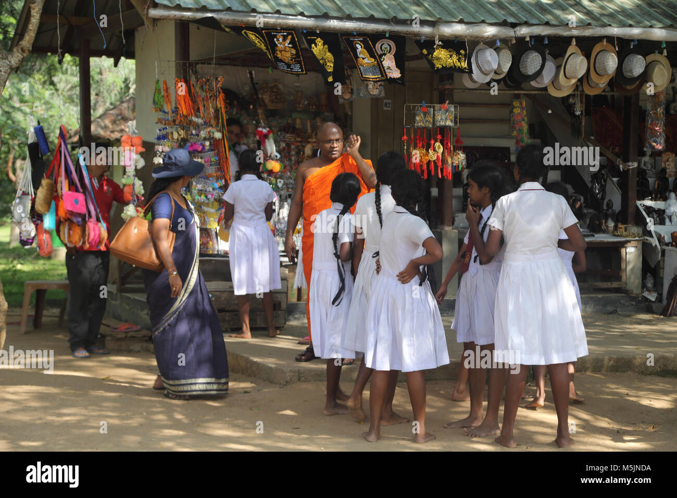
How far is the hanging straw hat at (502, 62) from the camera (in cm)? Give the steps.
Opposite edges: (503, 45), (500, 78)
Actual size ≈ 36.1 cm
Size in the image = √((503 − 500)² + (78 − 45)²) = 33 px
Focal length ≈ 720 px
Distance from the camera = focal length × actual size ÷ size in the image = 720 × 36.1 ÷ 33 = 787.6 cm
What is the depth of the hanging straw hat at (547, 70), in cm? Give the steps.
Opposite edges: (551, 56), (533, 86)
Actual size ≈ 39.0 cm
Size in the image = √((551 − 533)² + (86 − 56)²) = 35 px
Distance from the camera = focal length × actual size ÷ size in the image = 720 × 39.0 ÷ 35 = 802.3 cm
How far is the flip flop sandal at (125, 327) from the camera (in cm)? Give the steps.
Opposite edges: (110, 327), (141, 327)
Actual size ≈ 32.4 cm
Size in the image = 141 − 110 = 31 px
Distance from the camera = focal length × actual size ÷ size in the image = 720 × 32.4 ÷ 31 = 752.5 cm
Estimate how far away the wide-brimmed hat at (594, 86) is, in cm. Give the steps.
Opposite edges: (582, 77), (604, 89)
Actual size ≈ 28.4 cm
Size in the image = √((604 − 582)² + (89 − 77)²) = 25 px
Distance from the camera = focal length × actual size ÷ size in the image = 720 × 28.4 ÷ 25 = 817.9 cm
